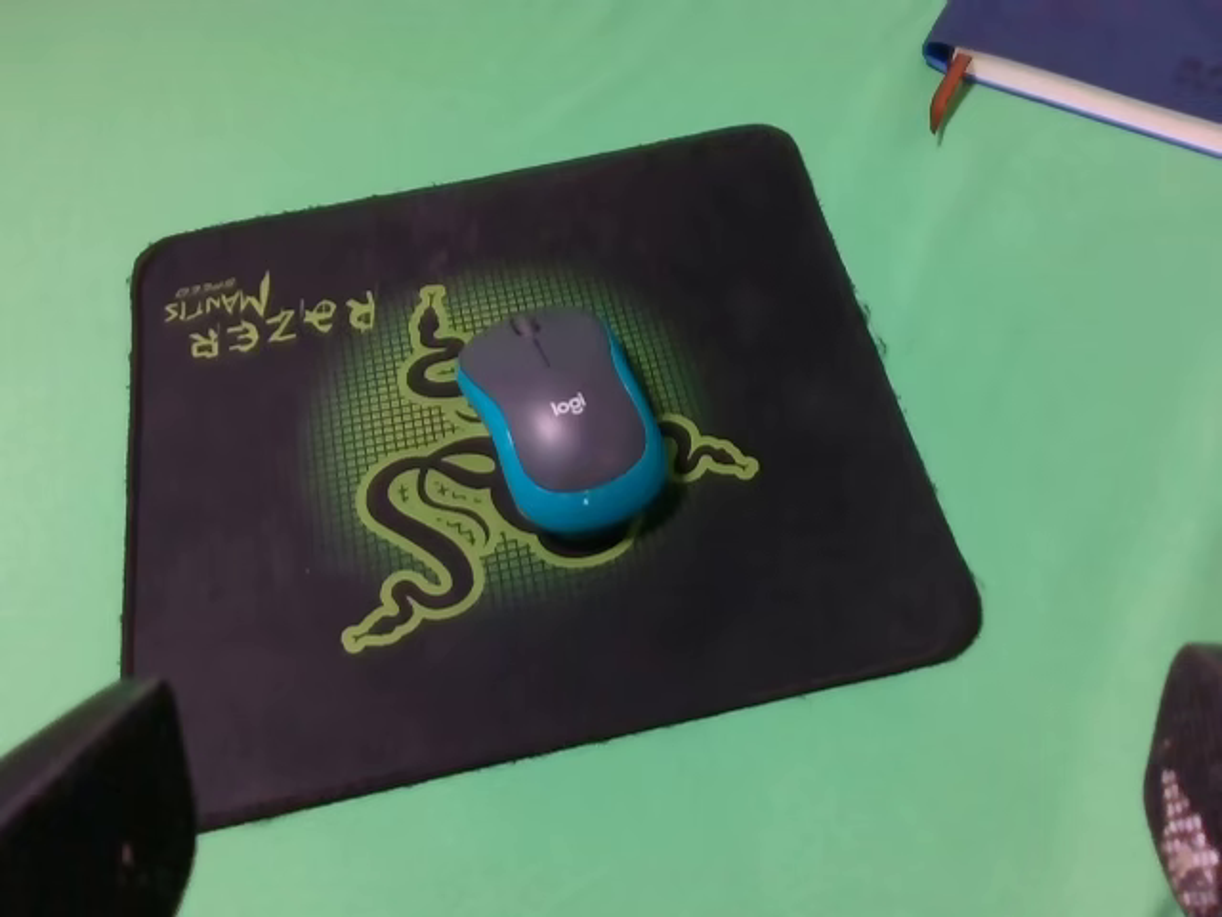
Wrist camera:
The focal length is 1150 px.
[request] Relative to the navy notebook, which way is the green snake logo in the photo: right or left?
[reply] left
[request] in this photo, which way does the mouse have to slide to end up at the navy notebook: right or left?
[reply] right
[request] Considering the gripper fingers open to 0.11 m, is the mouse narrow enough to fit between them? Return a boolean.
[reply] true
